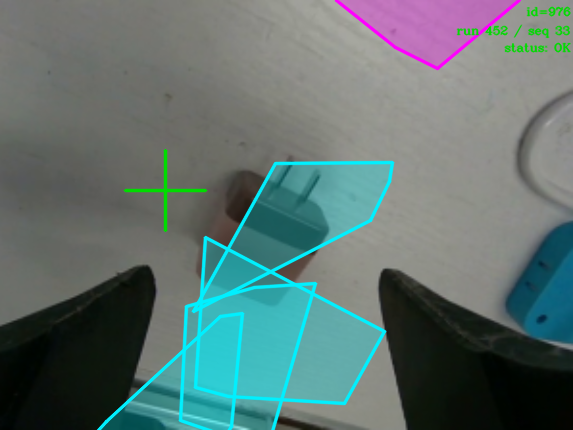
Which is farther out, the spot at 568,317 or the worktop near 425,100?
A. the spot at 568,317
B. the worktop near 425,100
A
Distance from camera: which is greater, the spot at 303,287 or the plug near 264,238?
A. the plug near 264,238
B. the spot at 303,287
B
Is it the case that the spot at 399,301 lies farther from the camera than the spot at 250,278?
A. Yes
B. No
B
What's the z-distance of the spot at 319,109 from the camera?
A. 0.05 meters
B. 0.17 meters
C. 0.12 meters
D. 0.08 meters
B
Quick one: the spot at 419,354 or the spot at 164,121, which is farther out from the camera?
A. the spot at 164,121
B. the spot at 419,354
A
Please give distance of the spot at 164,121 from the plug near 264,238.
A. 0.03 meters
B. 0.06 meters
B
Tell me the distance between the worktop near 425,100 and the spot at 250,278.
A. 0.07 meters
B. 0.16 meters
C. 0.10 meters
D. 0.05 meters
C
